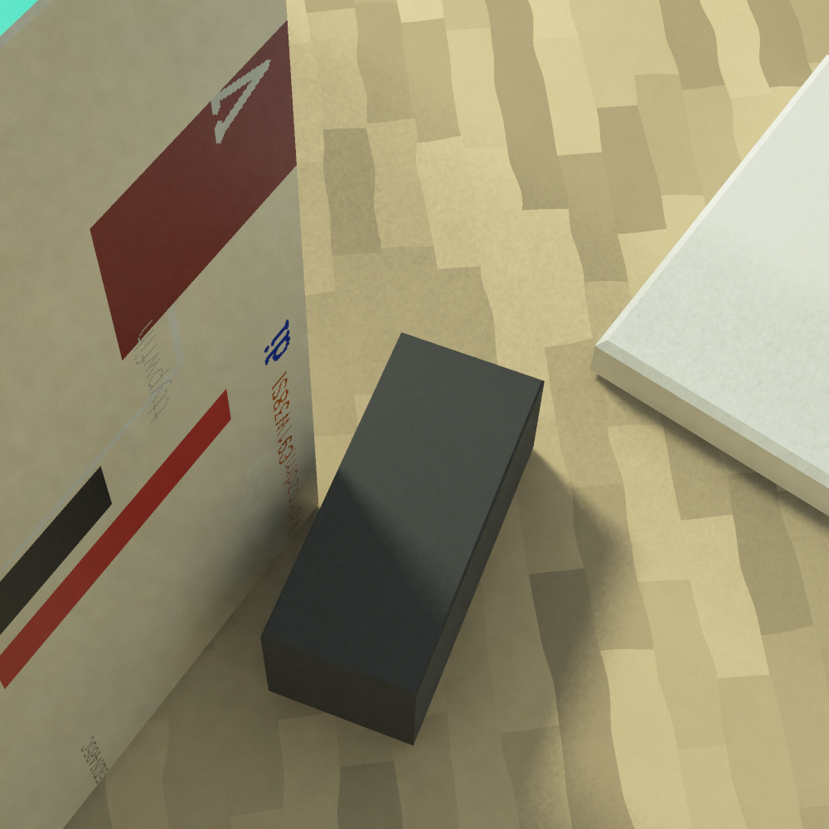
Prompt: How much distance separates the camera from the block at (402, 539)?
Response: about 14.4 in

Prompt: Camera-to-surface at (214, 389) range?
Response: about 12.3 in

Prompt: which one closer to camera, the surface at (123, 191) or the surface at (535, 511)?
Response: the surface at (123, 191)

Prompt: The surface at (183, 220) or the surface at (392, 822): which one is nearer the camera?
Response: the surface at (183, 220)

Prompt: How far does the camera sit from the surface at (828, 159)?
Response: about 17.3 in

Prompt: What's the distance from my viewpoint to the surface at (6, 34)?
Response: about 8.0 in

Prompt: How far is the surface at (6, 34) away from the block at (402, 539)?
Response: about 7.3 in

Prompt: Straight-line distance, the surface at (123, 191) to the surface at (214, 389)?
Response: about 2.9 in

